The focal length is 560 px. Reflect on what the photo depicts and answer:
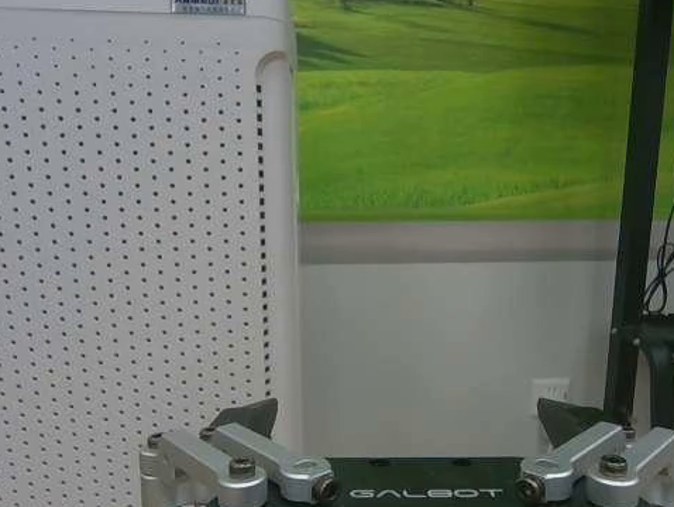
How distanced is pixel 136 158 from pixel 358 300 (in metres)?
0.642

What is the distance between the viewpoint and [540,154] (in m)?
1.085

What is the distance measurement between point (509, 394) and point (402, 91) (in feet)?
2.188

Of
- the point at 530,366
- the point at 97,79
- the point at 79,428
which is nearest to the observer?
the point at 97,79

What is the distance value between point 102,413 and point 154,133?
298 mm

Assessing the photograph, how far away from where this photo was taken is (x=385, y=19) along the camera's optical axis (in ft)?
3.448

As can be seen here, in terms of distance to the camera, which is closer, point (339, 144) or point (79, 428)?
point (79, 428)

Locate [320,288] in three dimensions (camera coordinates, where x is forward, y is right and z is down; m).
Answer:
(1.126, -0.030, 0.072)

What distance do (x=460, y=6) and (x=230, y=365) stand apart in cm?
81.3

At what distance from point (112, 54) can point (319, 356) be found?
29.10 inches

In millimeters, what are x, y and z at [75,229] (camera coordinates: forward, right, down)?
(574, -259, -23)

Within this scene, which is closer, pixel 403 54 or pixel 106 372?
pixel 106 372

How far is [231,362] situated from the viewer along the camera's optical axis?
596 millimetres

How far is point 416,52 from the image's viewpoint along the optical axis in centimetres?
105.9

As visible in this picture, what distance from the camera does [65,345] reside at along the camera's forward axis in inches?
23.26

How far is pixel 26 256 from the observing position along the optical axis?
1.895 ft

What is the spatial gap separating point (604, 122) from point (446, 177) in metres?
0.335

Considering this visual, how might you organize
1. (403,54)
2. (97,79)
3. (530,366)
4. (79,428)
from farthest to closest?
(530,366) > (403,54) > (79,428) > (97,79)

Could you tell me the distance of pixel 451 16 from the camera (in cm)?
104.9

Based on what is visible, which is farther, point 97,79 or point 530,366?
point 530,366

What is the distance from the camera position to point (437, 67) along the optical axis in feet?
3.486

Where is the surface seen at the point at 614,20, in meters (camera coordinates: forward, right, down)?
(1.048, 0.535, -0.449)

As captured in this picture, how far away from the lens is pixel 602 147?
3.554 ft
